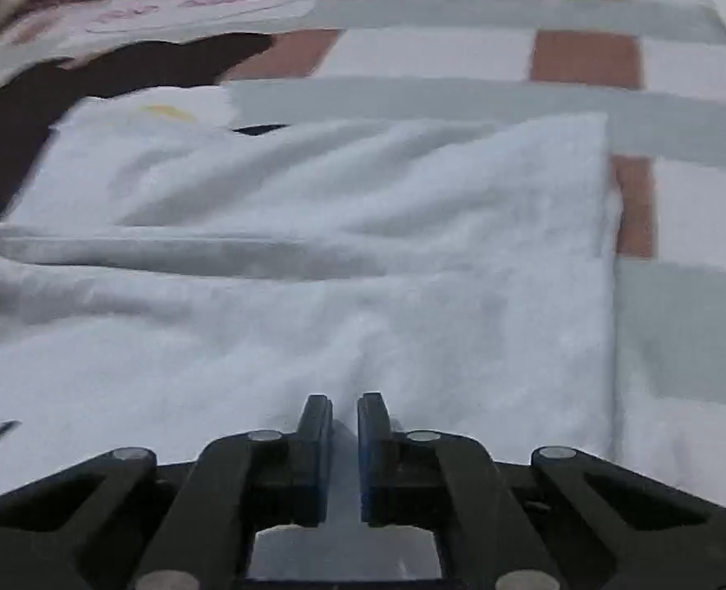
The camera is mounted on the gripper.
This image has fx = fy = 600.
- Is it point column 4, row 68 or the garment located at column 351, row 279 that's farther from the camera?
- point column 4, row 68
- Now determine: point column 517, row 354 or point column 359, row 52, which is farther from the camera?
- point column 359, row 52
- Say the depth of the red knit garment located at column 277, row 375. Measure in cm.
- red knit garment not found
